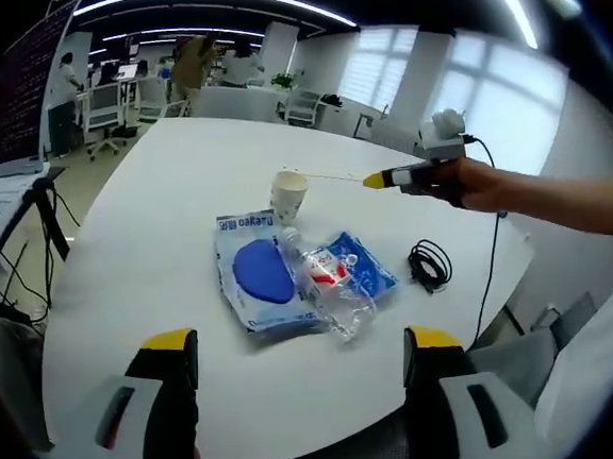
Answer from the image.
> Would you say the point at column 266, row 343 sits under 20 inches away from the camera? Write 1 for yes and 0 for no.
1
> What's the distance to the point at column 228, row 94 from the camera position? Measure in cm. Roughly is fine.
around 98 centimeters
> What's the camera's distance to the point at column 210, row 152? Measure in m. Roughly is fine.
around 0.59 meters
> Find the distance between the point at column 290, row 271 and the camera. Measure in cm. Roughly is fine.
around 31 centimeters
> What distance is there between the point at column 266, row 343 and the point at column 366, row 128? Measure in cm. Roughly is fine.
around 337 centimeters
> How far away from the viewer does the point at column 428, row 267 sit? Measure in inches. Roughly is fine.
around 17 inches
